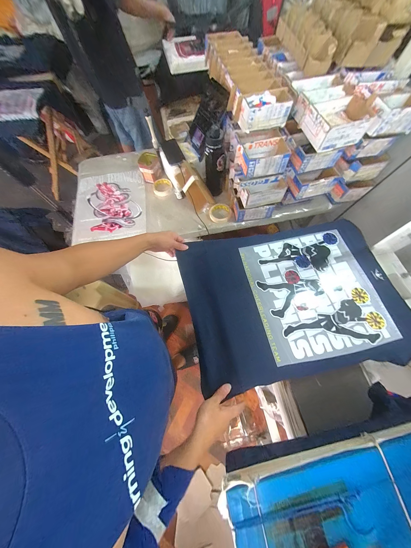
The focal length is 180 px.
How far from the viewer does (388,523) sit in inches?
12.24

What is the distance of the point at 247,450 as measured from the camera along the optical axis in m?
0.434

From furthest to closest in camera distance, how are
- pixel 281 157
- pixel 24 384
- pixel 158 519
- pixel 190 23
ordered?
pixel 190 23 → pixel 281 157 → pixel 158 519 → pixel 24 384

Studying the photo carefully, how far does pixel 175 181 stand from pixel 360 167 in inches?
29.45

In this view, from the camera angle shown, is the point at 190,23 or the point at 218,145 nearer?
the point at 218,145

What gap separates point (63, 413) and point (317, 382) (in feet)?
2.015

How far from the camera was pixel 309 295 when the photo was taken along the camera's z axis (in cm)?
52.8

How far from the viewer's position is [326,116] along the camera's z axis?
63.6cm

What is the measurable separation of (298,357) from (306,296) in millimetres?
170

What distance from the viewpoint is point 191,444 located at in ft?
1.158

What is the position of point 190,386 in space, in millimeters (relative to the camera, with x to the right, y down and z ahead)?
(-99, 755, 1212)

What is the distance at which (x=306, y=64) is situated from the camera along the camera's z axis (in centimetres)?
62.9

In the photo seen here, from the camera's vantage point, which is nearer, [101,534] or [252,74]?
[101,534]

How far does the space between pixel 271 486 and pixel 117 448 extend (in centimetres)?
32.8

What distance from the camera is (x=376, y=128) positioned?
1.932 feet

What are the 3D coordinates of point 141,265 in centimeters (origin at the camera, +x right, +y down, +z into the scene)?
(-38.3, -5.2, 108.5)

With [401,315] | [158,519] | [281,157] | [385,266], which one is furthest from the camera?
[385,266]

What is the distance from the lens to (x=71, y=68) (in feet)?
5.510

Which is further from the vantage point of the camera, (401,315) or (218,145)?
(218,145)

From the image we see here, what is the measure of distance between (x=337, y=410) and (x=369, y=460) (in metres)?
0.134

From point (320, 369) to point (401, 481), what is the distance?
0.661 feet

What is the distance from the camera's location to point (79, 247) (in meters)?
0.401

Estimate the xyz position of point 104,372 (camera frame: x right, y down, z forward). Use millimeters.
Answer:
(-126, 124, 226)
